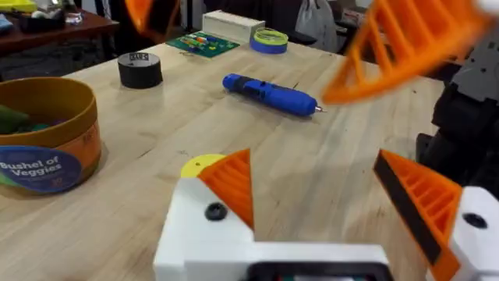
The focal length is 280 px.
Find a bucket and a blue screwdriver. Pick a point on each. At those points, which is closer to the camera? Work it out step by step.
Bucket: at (44, 136), depth ≈ 29.5 cm
Blue screwdriver: at (270, 93), depth ≈ 57.2 cm
Compare the depths: 29.5 < 57.2
Closer to the camera: bucket
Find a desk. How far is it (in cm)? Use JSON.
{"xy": [312, 167], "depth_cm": 45.0}
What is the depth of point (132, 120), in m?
0.499
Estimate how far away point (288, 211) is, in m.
0.371
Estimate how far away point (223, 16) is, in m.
0.972
